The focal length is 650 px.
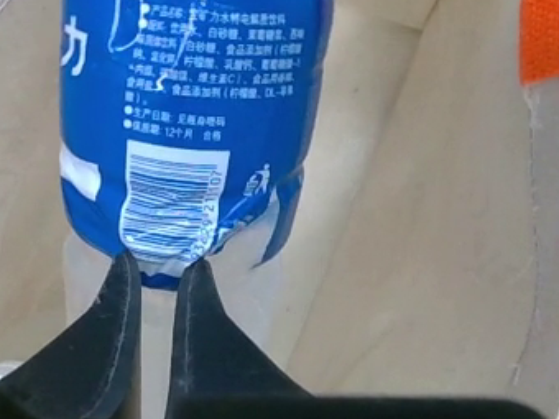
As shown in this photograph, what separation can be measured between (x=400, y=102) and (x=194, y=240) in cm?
29.7

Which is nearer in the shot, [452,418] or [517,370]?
[452,418]

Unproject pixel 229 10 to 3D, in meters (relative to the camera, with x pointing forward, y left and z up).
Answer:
(0.121, 0.010, 0.038)

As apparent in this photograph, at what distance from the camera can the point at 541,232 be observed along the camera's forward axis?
0.188m

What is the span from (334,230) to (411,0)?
14.4 centimetres

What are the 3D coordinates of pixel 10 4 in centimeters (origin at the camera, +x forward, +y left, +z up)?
(19.8, 8.7, 6.7)

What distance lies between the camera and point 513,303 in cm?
20.2

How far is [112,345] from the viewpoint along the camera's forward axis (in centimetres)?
8.9

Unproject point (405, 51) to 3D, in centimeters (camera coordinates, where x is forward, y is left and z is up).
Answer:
(41.6, -7.8, 10.0)

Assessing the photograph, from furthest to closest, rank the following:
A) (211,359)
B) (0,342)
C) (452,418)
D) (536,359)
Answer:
1. (0,342)
2. (536,359)
3. (211,359)
4. (452,418)

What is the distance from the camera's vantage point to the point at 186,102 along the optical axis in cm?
12.4

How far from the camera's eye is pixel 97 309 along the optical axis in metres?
0.104

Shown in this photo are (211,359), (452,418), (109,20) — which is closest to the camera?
(452,418)

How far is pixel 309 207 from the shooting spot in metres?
0.419

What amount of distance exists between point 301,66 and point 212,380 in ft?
0.254

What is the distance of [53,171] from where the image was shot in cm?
28.0

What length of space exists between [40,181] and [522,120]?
0.624 feet

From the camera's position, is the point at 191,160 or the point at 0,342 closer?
the point at 191,160

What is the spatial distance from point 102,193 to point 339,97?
0.308 meters

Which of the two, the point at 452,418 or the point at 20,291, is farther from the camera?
the point at 20,291

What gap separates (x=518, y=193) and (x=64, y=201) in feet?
0.447

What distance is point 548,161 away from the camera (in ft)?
0.617

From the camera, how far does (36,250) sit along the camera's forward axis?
287 millimetres
